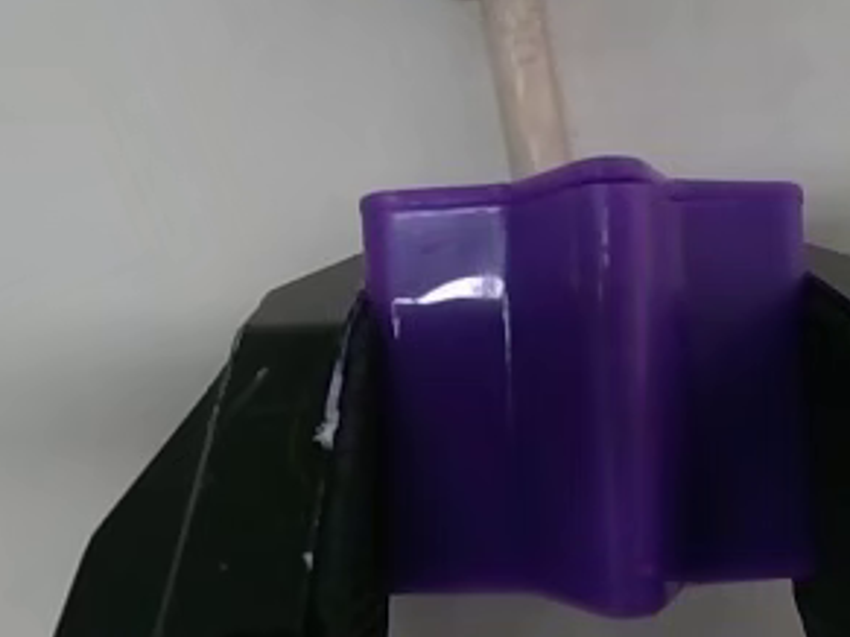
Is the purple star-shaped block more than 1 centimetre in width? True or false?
True
